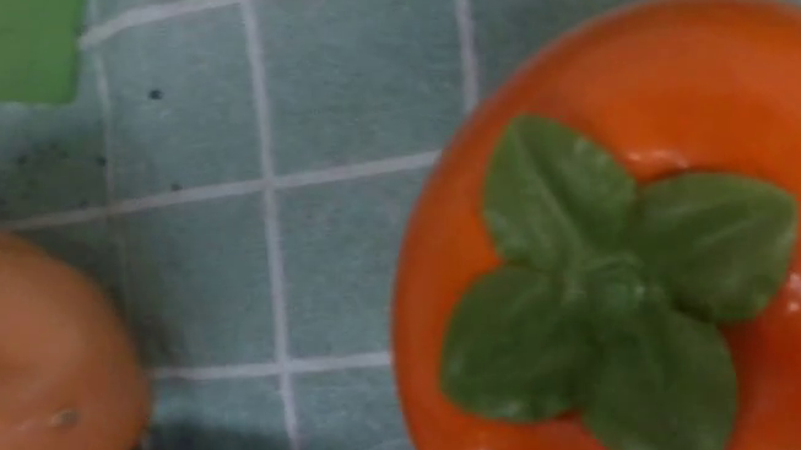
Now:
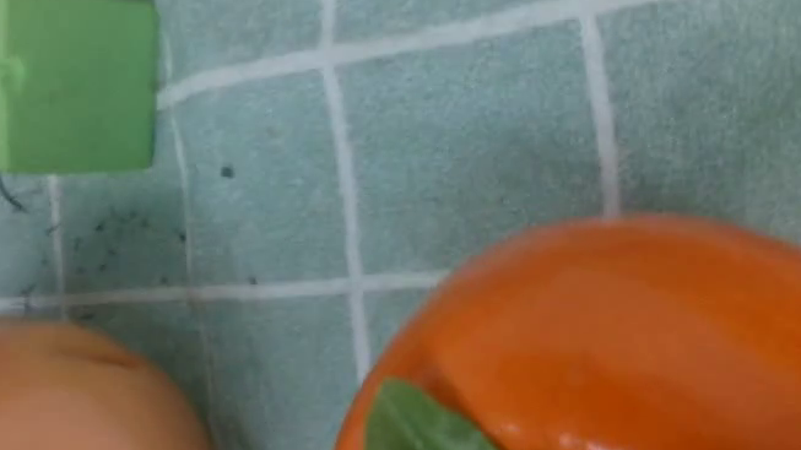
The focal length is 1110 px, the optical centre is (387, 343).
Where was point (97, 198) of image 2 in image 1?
[19, 134]
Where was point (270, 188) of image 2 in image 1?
[186, 111]
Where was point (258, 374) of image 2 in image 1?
[174, 275]
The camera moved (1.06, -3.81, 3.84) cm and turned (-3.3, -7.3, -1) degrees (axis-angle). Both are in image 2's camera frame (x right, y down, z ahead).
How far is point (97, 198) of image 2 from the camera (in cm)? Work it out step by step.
Match in image 1: (19, 134)
Lens distortion: small
With the camera's turn undone = (19, 134) rotated by (3.3, 7.3, 1) degrees = (171, 70)
Shift in y = 70 − 198 = -128 px
Pixels from centre = 70 − 343 = -273 px
Depth = (focal length × move down − pixels from centre × move ahead) ÷ shift = (1110 × (-3.81) − (-273) × 3.84) ÷ (-128) = (-4229.1 − (-1048.32)) ÷ (-128) = -3180.78 ÷ (-128) = 24.8 cm
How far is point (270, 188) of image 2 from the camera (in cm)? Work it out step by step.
Match in image 1: (186, 111)
Lens distortion: small
With the camera's turn undone = (186, 111) rotated by (3.3, 7.3, 1) degrees = (332, 45)
Shift in y = 45 − 188 = -143 px
Pixels from centre = 45 − 343 = -298 px
Depth = (focal length × move down − pixels from centre × move ahead) ÷ shift = (1110 × (-3.81) − (-298) × 3.84) ÷ (-143) = (-4229.1 − (-1144.32)) ÷ (-143) = -3084.78 ÷ (-143) = 21.6 cm
